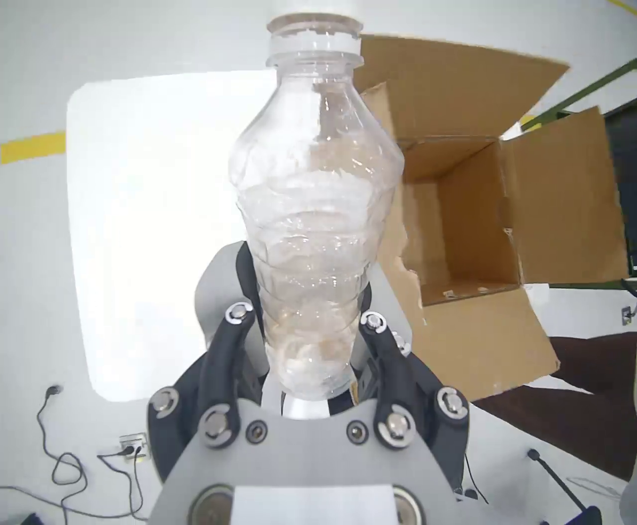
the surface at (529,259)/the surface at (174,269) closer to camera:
surface at (529,259)
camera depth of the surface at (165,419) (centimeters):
6.5
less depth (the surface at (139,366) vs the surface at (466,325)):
surface at (466,325)
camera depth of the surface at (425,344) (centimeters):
28.8
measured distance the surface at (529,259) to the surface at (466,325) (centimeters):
15.3
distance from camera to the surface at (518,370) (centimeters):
28.4
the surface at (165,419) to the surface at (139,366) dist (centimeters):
44.4
